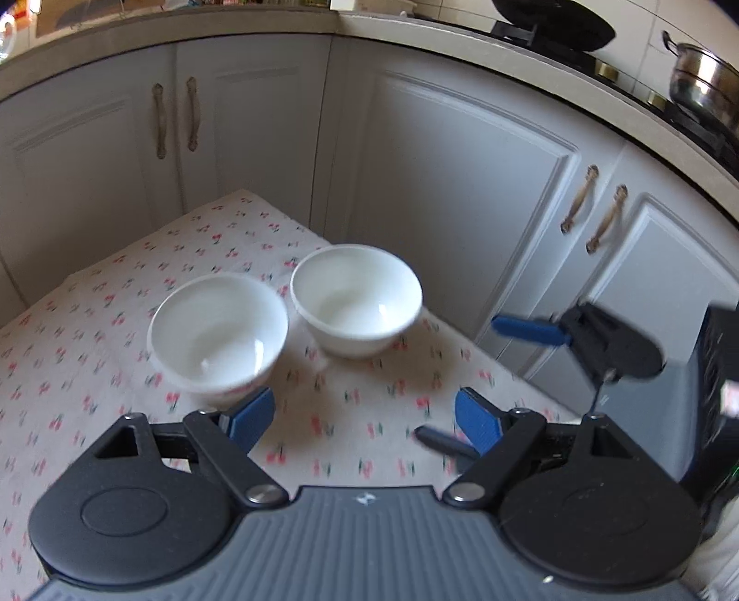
Query: What is the depth value of pixel column 316, row 405?
Result: About 0.268 meters.
Query: Of pixel column 446, row 244 and pixel column 628, row 278, which sits deeper in the scene?
Result: Pixel column 446, row 244.
Query: What distance is pixel column 200, row 431 from the camera at?
Result: About 0.086 meters.
